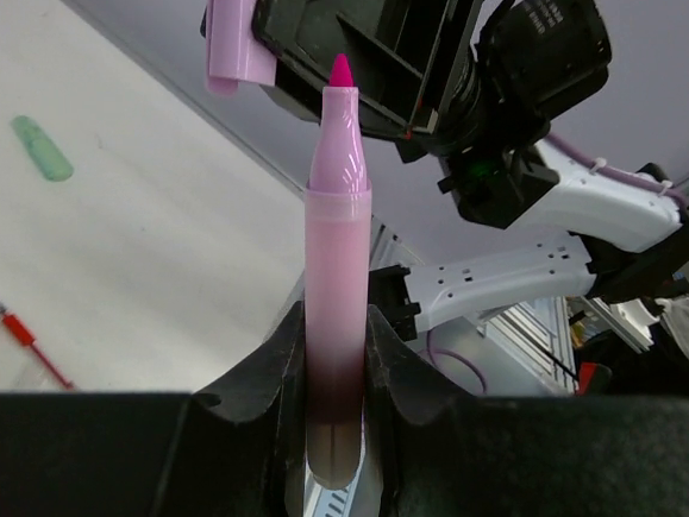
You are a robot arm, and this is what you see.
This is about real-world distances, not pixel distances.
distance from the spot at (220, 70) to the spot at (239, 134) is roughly 693 mm
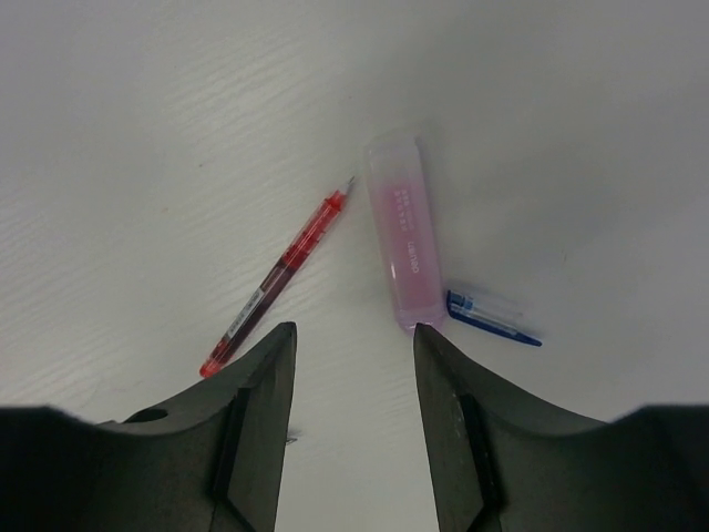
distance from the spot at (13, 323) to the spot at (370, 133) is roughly 209 mm
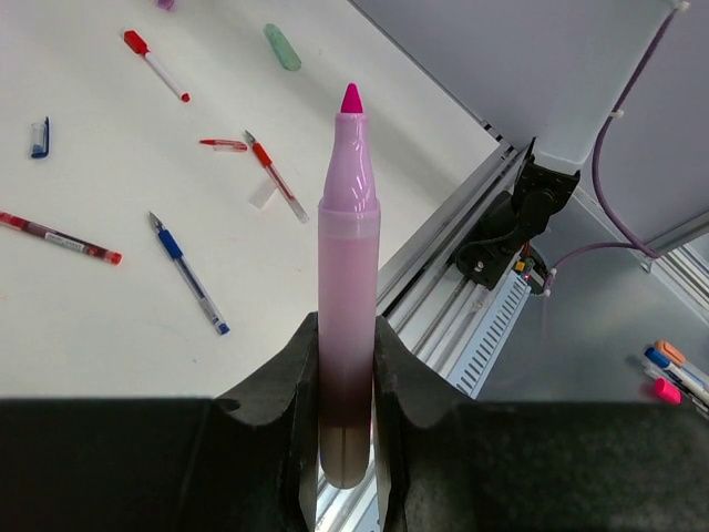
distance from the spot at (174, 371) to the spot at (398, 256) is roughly 283 mm
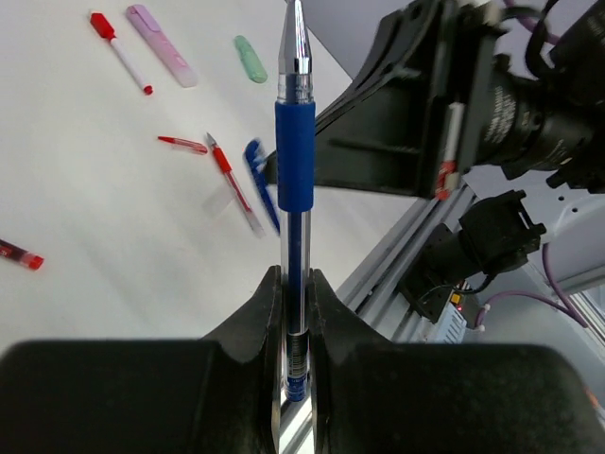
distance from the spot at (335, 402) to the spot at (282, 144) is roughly 61 mm
